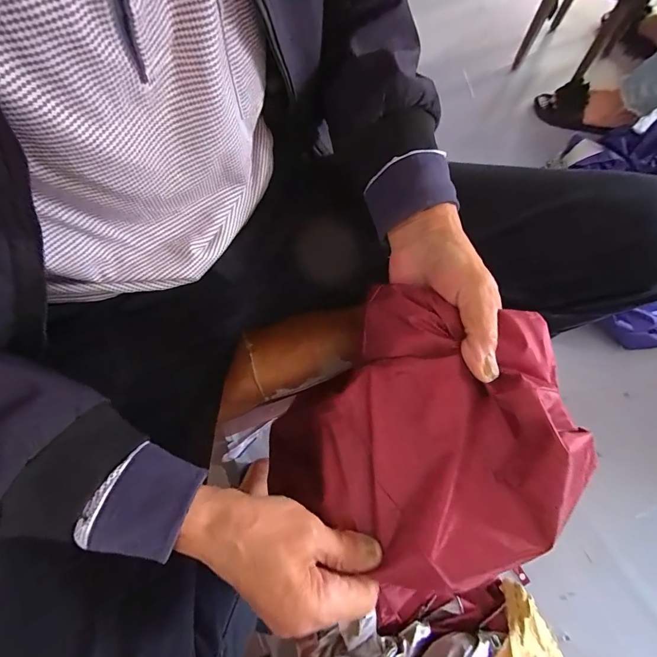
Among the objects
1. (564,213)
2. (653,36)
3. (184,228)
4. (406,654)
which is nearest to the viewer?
(184,228)

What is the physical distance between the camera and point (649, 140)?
961 mm

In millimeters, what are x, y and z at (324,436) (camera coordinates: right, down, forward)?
(-3, 90, 310)

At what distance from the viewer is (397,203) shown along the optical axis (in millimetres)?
324

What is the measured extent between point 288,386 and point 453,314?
255mm

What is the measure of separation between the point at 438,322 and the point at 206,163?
0.661 ft

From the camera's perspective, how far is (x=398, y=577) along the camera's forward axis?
0.26 metres

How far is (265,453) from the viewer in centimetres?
76.2

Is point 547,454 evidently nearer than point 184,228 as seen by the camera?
Yes

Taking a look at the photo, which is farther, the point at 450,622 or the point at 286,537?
the point at 450,622

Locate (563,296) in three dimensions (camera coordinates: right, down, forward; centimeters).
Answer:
(24.8, -3.4, 39.4)

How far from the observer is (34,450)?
229 millimetres

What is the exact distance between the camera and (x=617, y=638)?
25.80 inches

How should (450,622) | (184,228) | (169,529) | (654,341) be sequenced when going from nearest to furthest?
(169,529), (184,228), (450,622), (654,341)

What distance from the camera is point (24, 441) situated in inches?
8.95

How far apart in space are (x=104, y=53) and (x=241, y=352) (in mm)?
334

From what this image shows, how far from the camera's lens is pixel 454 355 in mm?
265

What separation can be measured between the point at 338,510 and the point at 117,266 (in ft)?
0.84

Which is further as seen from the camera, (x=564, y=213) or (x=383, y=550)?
(x=564, y=213)

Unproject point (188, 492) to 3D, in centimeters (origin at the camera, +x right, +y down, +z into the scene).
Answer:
(-9.3, 10.8, 24.7)

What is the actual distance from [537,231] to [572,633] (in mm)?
724

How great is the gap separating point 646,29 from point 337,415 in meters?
1.70

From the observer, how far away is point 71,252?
0.873 ft
